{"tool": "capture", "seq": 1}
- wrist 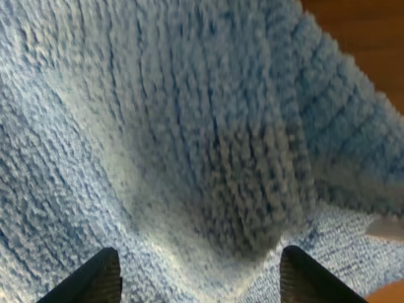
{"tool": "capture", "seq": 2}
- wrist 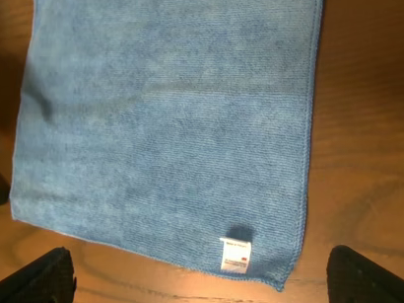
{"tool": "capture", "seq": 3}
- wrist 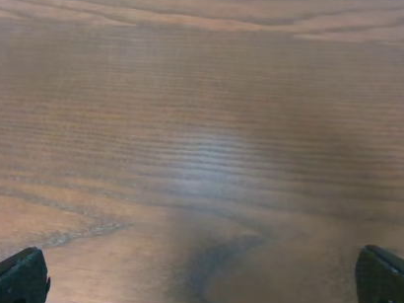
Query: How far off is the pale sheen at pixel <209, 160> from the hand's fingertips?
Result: Roughly 5.0 inches
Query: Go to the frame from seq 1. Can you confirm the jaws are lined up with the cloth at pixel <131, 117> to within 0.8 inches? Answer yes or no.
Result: No
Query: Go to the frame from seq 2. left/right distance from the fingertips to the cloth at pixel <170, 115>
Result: Left: 0.9 inches
